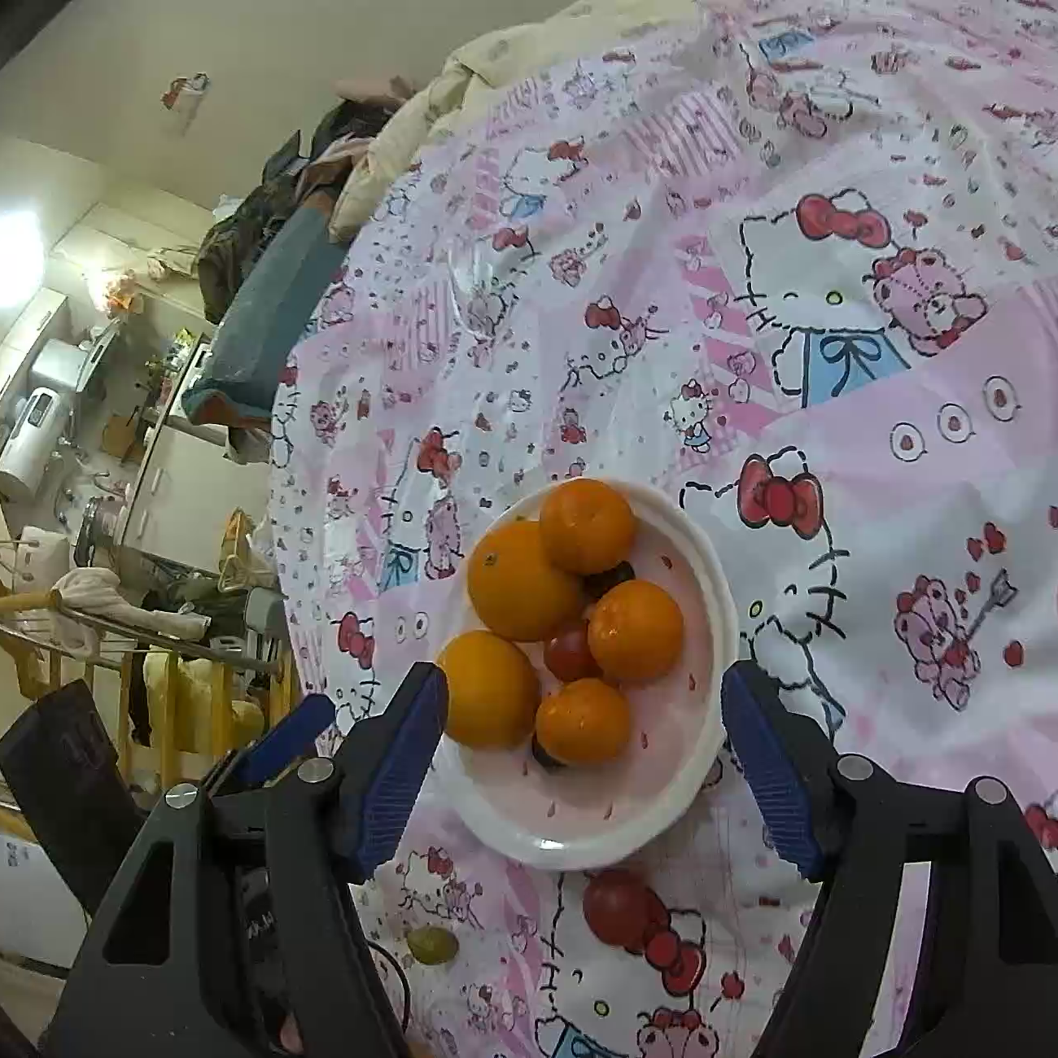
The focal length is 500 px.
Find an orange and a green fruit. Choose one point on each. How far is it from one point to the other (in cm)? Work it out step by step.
Orange: pixel (587, 519), depth ≈ 22.5 cm
Green fruit: pixel (433, 946), depth ≈ 22.8 cm
Offset in the image plane ≈ 27.9 cm
Depth offset = 22.8 - 22.5 = 0.3 cm
Total distance = √(offset in the image plane² + depth offset²) = √(27.9² + 0.3²) = 27.9 cm
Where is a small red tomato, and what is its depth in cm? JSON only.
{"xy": [569, 659], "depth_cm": 23.6}
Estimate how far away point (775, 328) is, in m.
0.217
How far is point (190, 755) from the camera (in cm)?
121.5
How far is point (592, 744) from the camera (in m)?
0.201
